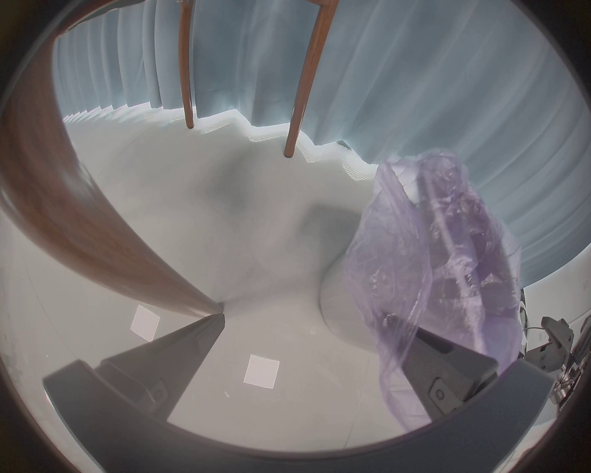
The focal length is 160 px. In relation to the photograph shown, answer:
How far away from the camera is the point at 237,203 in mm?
334

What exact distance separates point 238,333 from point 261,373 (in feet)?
0.262

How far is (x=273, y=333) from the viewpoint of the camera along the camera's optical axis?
249mm

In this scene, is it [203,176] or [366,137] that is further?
[366,137]

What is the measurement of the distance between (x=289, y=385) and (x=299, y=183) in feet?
1.456

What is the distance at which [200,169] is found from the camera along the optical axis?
34.9 centimetres

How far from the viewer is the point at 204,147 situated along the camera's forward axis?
386mm

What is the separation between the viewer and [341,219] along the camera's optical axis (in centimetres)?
38.3

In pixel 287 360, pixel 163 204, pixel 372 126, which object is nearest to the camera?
pixel 287 360

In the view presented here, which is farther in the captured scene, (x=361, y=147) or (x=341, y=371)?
(x=361, y=147)

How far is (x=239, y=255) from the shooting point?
28.8 cm

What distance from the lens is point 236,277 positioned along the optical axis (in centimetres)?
27.0

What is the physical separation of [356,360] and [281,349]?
156 millimetres

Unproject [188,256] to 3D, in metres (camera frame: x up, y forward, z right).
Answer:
(-0.034, 0.261, -0.197)

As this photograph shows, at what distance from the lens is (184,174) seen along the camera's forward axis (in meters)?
0.331

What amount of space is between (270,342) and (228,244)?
192 millimetres

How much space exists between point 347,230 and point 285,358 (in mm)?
301

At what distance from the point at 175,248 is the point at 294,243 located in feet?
0.767

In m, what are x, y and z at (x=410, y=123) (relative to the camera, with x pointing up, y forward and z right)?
(0.337, 0.339, 0.337)

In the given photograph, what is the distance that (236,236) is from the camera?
302 mm

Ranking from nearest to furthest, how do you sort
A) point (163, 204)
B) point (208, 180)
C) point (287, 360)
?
1. point (287, 360)
2. point (163, 204)
3. point (208, 180)

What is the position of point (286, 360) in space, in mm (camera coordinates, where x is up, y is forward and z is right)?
(-210, 234, -15)
